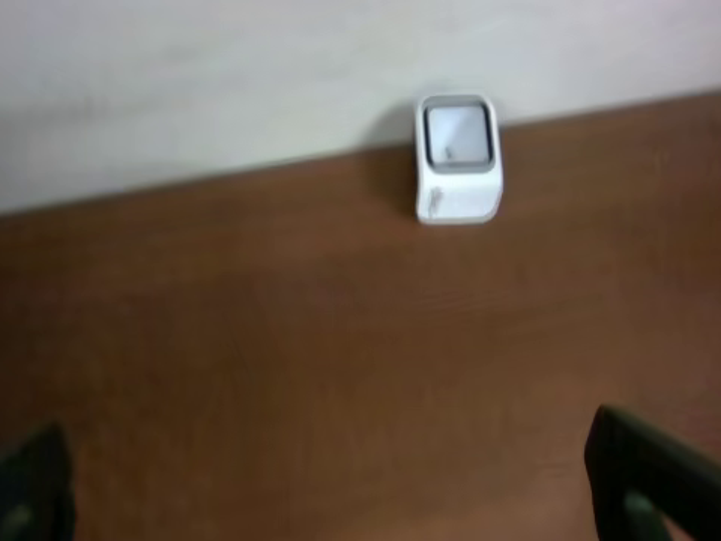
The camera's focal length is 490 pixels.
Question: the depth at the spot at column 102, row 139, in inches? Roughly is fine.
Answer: Approximately 21in.

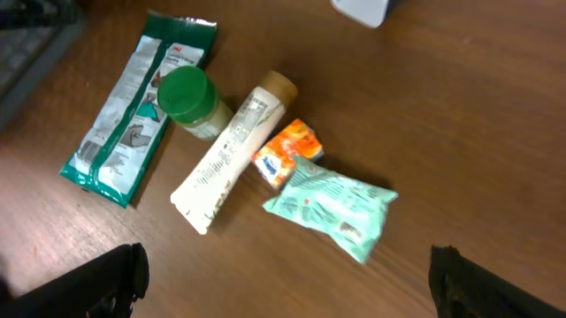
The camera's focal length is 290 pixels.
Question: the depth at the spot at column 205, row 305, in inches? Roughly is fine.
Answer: Approximately 13in.

